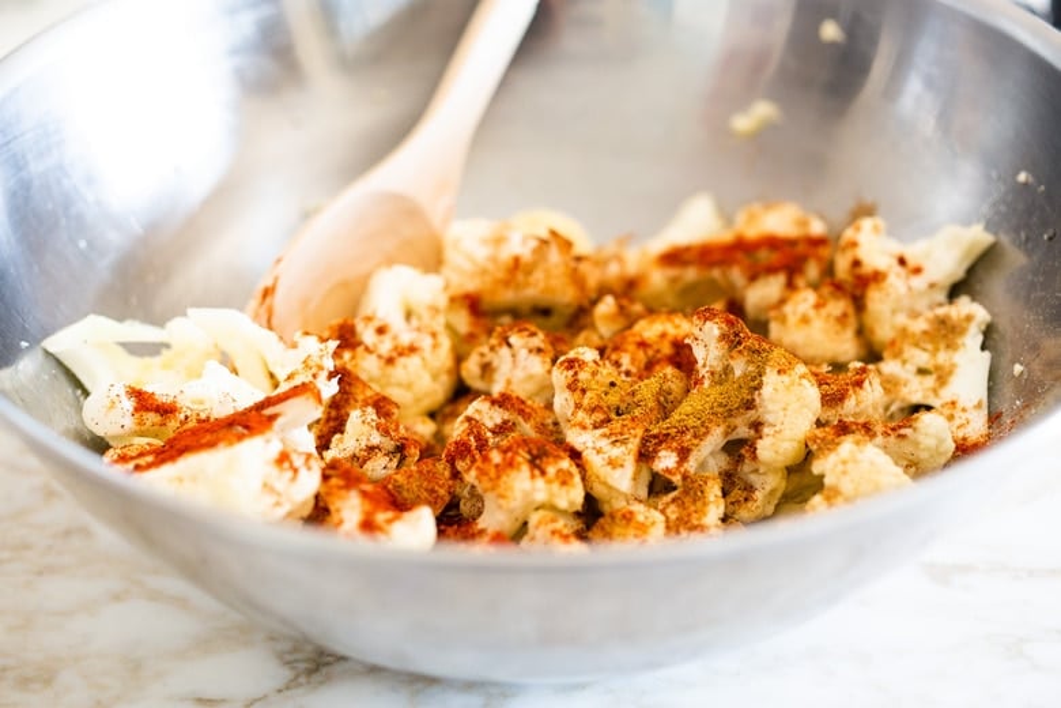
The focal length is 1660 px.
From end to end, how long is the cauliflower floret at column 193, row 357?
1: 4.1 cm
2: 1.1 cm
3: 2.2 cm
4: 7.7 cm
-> 4
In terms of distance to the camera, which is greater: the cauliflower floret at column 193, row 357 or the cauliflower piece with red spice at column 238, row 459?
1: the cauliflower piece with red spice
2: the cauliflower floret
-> 2
